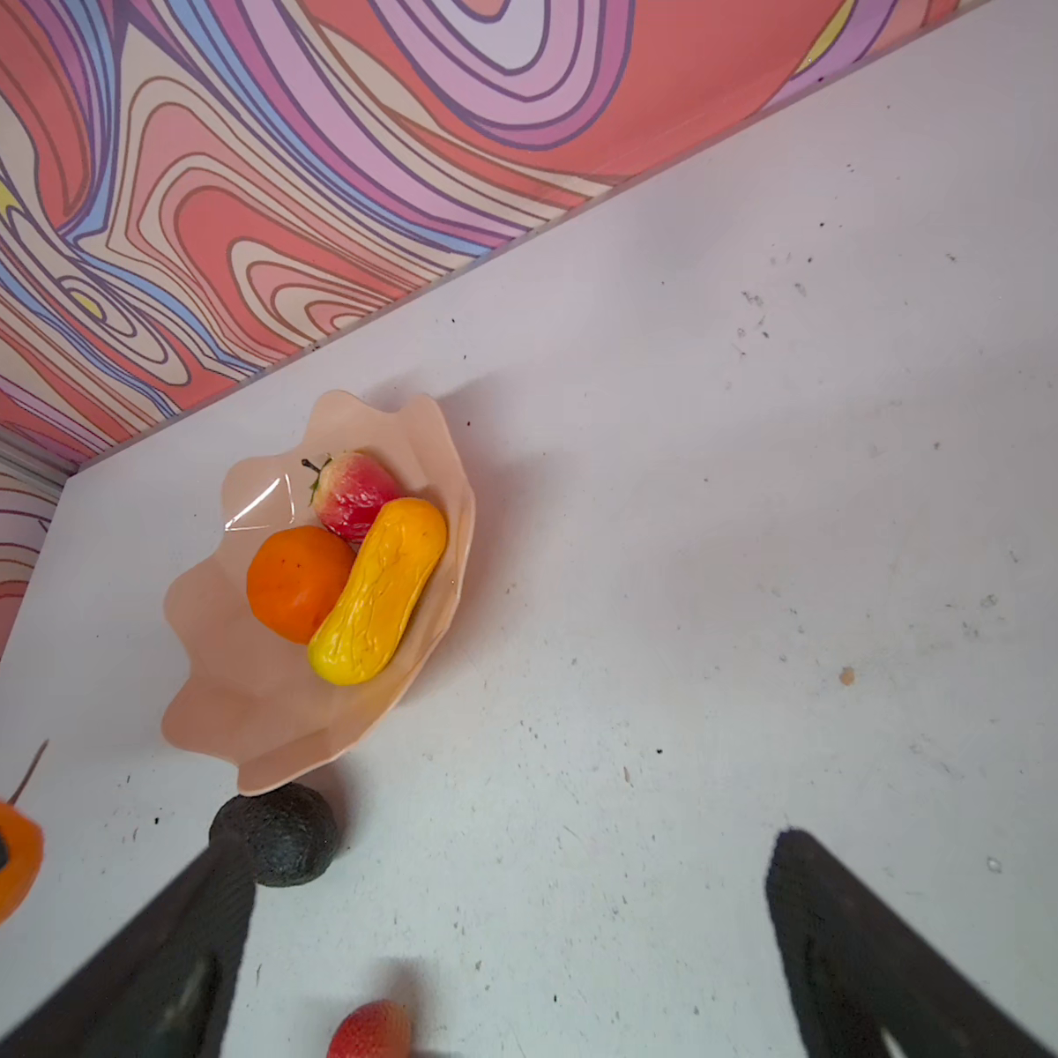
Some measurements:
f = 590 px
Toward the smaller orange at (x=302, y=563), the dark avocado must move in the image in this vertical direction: up.
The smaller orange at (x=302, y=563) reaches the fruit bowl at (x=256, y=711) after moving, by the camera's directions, 4cm to the left, 9cm down and 2cm forward.
